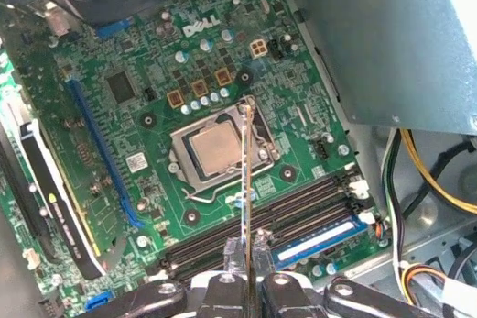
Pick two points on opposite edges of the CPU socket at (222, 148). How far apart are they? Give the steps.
True size ≈ 7.2 cm
Edges: (176, 171), (267, 127)
Size in the image = √((267 − 176)² + (171 − 127)²) = 101 px
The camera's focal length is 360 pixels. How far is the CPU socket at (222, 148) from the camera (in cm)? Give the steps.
Distance = focal length × true size / size in the image = 360 × 7.2 / 101 = 25.7 cm
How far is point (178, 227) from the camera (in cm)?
25.8
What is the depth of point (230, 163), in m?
0.254
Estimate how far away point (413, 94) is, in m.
0.169
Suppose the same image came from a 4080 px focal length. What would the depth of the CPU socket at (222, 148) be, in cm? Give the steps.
Distance = focal length × true size / size in the image = 4080 × 7.2 / 101 = 290.9 cm
